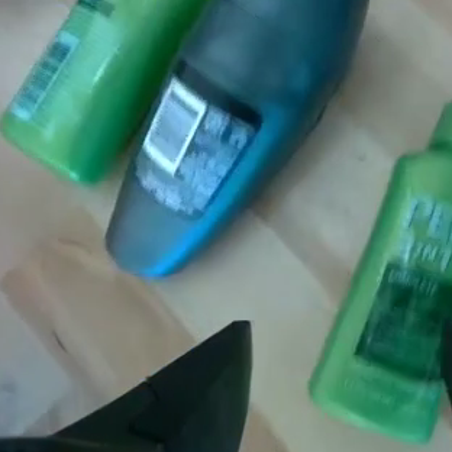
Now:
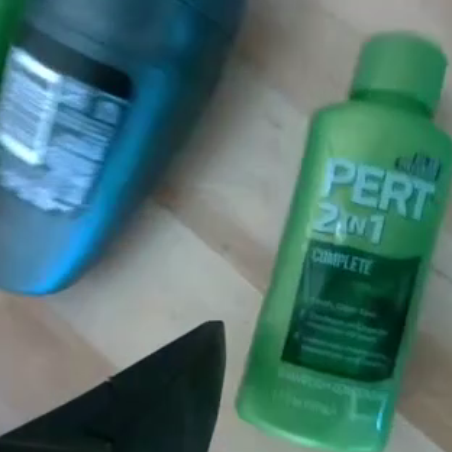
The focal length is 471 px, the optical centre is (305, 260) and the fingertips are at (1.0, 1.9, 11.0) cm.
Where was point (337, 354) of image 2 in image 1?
[400, 357]
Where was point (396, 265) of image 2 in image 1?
out of view
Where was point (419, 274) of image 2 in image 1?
out of view
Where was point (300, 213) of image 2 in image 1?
[381, 238]
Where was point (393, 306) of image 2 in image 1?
[451, 323]
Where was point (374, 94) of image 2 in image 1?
out of view
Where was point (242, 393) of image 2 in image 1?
[316, 379]
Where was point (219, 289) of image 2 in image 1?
[297, 291]
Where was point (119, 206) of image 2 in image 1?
[228, 214]
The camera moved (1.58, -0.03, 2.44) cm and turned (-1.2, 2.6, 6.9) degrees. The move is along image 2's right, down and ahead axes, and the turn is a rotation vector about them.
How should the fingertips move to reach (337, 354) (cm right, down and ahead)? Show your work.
Same point in image 1: (400, 357)
Lens distortion: small
With the camera's turn undone = (400, 357) rotated by (1.2, -2.6, -6.9) degrees = (388, 335)
Parallax in x = 388 - 337 = 51 px
Pixels from centre = 388 - 305 = 83 px
Depth = (focal length × move right - pixels from centre × move ahead) / parallax = (471 × 1.58 - 83 × 2.44) / 51 = (744.18 - 202.52) / 51 = 541.66 / 51 = 10.6 cm
Right of the camera = (x - centre x) × depth / focal length = (337 - 305) × 10.6 / 471 = 0.7 cm
Down from the camera = (y - centre y) × depth / focal length = (354 - 260) × 10.6 / 471 = 2.1 cm
From the fingertips = (right, down, depth) - fingertips = (0.7, 2.1, 10.6) - (1.0, 1.9, 11.0) = (-0.3, 0.2, -0.4) cm
Would the fingertips close on that exact spot? yes
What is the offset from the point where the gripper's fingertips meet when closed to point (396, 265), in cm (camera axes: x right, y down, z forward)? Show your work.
Same point in image 1: out of view, so can't triangulate
Estimated depth ≈ 10.9 cm
Right of the camera = (x - centre x) × depth / focal length = (396 - 305) × 10.9 / 471 = 2.1 cm
Down from the camera = (y - centre y) × depth / focal length = (265 - 260) × 10.9 / 471 = 0.1 cm
From the fingertips = (right, down, depth) - fingertips = (2.1, 0.1, 10.9) - (1.0, 1.9, 11.0) = (1.1, -1.8, -0.1) cm
Would the fingertips close on that exact spot? maybe
